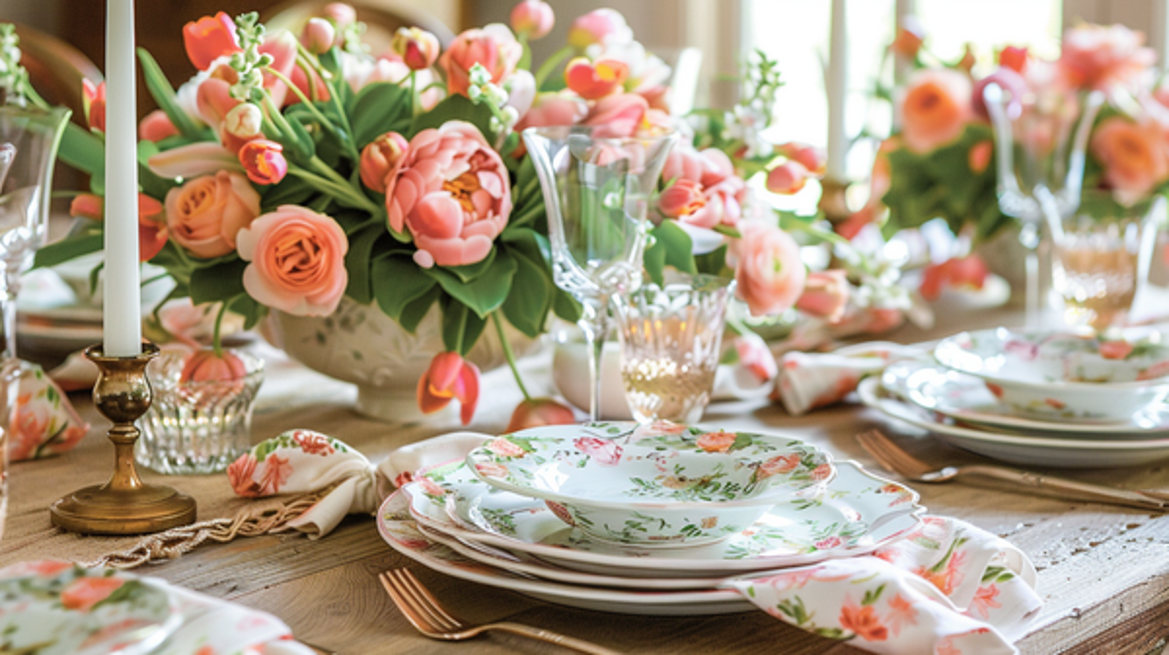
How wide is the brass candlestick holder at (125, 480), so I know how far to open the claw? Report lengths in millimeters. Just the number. 75
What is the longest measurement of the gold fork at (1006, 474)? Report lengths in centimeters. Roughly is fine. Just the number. 20
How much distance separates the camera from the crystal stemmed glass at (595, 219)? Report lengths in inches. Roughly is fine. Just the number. 42
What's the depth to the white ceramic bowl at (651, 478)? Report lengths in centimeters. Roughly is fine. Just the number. 94
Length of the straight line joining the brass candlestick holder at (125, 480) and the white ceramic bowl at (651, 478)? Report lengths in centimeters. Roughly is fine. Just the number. 29
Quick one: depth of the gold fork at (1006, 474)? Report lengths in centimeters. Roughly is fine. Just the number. 110
